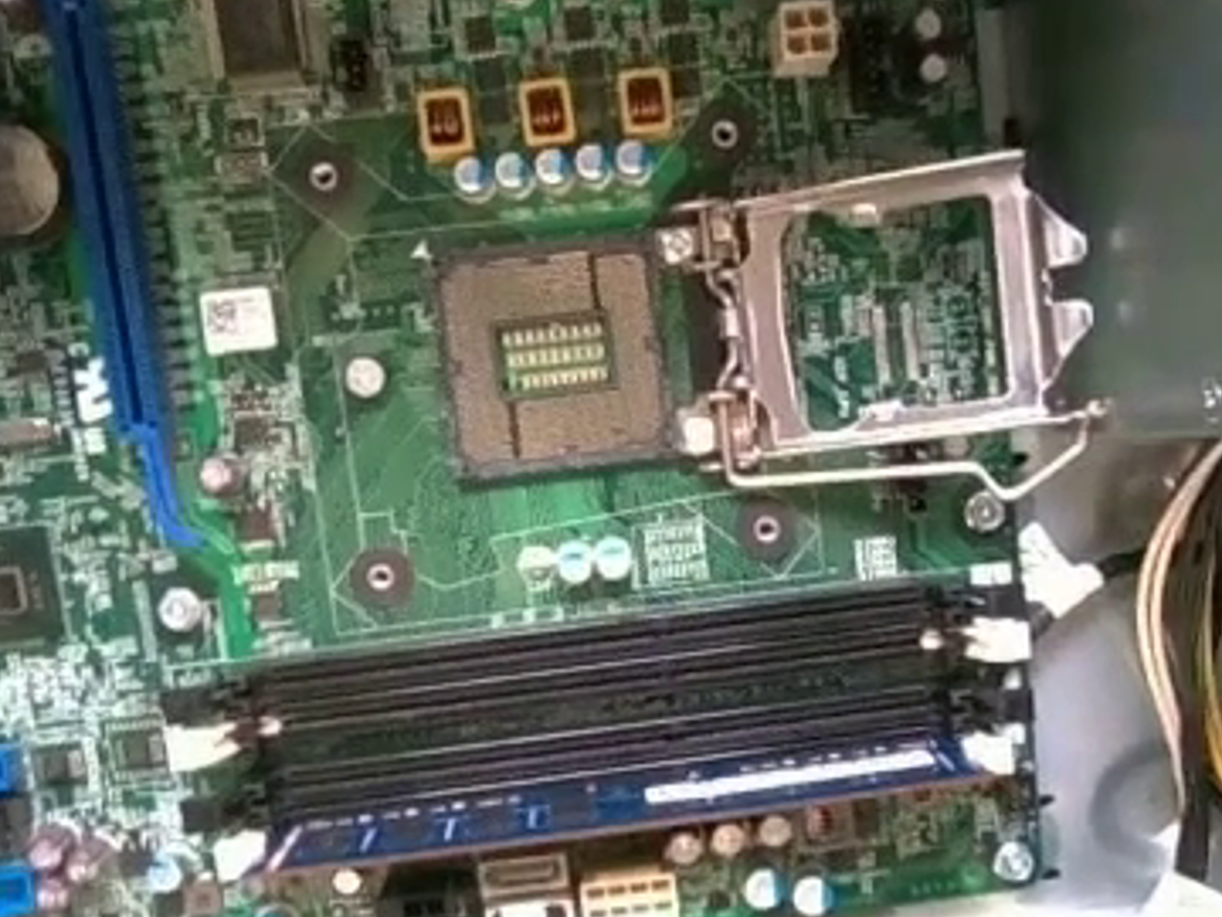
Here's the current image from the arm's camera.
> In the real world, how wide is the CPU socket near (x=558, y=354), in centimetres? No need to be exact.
4
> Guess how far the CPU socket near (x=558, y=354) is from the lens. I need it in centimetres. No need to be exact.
25
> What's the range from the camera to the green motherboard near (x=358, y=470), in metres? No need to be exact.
0.25
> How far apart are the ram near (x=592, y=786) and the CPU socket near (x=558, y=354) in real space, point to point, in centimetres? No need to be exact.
8
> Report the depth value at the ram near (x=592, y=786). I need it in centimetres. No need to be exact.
26
